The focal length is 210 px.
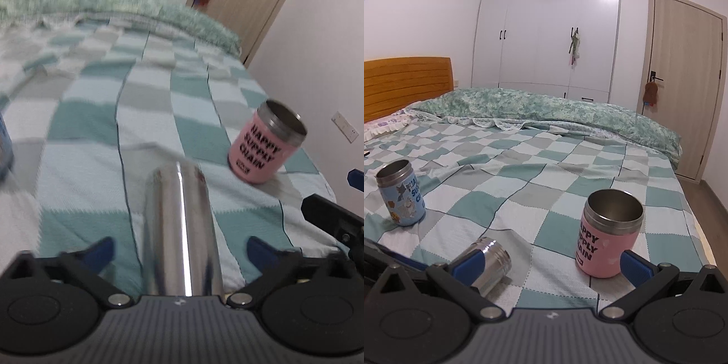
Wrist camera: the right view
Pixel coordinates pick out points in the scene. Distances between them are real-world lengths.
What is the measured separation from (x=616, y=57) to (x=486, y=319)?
7.377ft

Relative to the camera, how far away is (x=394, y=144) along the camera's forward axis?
31.86 inches

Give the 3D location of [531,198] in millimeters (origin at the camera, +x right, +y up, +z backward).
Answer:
(-32, -35, -467)

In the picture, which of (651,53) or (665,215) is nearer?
(665,215)

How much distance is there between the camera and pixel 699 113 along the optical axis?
1.64m

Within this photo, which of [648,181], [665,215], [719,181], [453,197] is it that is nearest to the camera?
[665,215]

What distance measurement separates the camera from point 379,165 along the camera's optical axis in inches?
22.76

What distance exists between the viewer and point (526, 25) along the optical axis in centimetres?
186.2

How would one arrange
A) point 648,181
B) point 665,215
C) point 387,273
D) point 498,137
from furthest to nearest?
point 498,137
point 648,181
point 665,215
point 387,273

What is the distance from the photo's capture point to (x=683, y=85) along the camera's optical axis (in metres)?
1.60

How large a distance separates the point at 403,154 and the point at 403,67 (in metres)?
1.30

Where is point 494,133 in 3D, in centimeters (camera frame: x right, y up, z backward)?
(-24.2, 22.8, -94.1)

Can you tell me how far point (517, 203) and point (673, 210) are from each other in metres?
0.36

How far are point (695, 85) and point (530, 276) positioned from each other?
2289mm

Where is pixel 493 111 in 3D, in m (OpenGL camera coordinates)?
(-0.314, 0.426, -1.179)

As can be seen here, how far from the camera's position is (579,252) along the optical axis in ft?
0.92

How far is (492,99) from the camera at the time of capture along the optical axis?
1.27m

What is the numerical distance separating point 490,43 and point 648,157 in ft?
7.69

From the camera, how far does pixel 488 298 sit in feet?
0.74

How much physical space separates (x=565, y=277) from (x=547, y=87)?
2.19m

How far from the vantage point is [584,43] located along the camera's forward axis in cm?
178.0

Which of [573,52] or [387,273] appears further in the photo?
[573,52]
